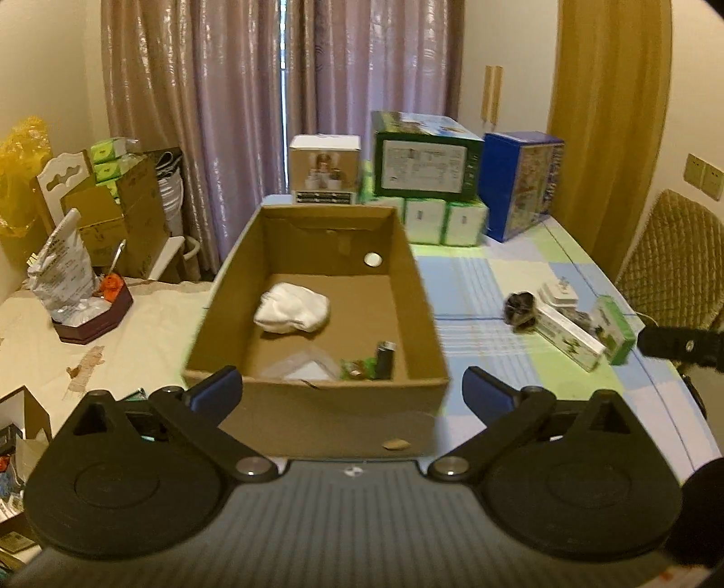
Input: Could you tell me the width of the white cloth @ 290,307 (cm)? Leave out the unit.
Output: 9.1
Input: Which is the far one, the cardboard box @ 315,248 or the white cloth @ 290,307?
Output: cardboard box
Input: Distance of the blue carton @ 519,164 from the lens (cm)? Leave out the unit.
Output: 59.0
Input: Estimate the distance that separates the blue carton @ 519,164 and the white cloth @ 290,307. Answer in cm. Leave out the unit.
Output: 51.9
